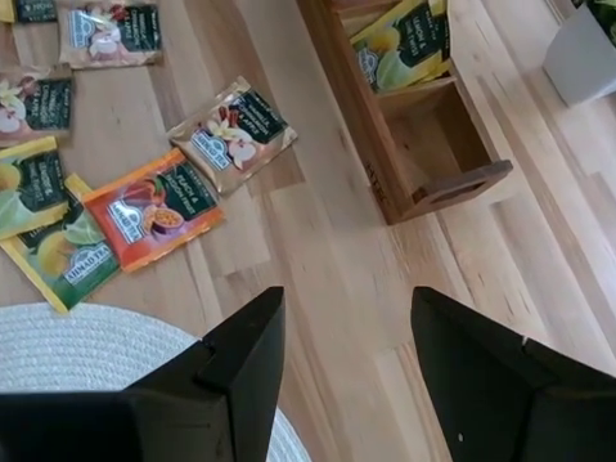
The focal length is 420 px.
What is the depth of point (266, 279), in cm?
29.3
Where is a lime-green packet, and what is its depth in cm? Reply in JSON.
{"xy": [61, 254], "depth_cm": 27.3}
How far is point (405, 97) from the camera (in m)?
0.302
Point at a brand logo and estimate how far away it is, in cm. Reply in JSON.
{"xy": [126, 216], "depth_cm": 28.6}
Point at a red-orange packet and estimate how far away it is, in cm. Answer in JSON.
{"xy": [152, 210], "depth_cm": 28.9}
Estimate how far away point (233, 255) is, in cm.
29.4
